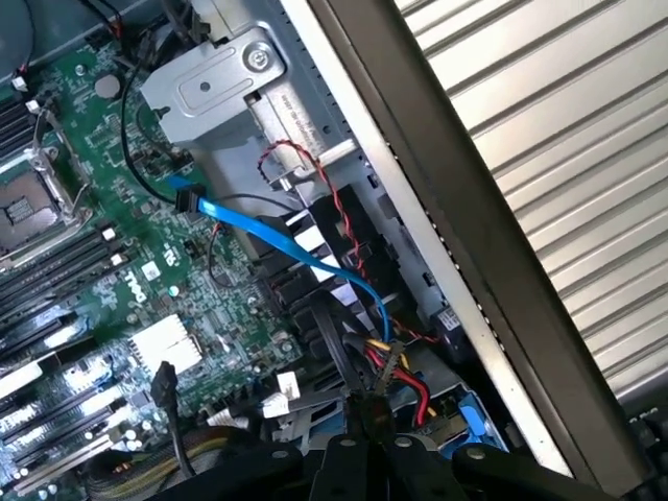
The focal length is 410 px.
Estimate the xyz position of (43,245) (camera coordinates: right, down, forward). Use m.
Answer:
(-0.237, -0.008, 0.333)

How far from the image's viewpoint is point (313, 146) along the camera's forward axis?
251 millimetres

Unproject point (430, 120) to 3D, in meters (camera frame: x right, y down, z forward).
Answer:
(0.044, -0.061, 0.184)

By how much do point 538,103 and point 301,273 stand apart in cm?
26.5

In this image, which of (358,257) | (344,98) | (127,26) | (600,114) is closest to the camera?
(344,98)

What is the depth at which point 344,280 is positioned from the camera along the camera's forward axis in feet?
0.829

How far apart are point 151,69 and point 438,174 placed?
0.271m

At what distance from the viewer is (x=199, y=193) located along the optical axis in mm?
217

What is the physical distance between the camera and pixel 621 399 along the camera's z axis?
1.173ft

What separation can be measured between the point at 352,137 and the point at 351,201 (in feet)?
0.211

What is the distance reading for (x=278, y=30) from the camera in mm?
250

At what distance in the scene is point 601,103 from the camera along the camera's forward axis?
0.357 meters

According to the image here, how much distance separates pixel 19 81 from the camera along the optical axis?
31.5 centimetres

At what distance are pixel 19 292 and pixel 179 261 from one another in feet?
0.431

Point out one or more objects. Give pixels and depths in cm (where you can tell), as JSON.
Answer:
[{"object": "blue data cable", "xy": [282, 236]}, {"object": "blue rail", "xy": [469, 423], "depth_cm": 19.7}, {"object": "red-black twisted wire", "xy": [339, 208]}]

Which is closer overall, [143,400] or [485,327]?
[485,327]

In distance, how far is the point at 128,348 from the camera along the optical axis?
1.098 feet

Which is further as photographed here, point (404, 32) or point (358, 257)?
point (358, 257)
